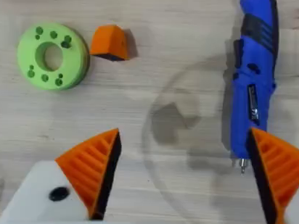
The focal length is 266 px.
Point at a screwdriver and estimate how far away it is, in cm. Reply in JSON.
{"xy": [253, 73], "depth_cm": 32.0}
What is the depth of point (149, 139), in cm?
37.8
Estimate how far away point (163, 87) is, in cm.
36.7
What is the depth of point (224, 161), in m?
0.378
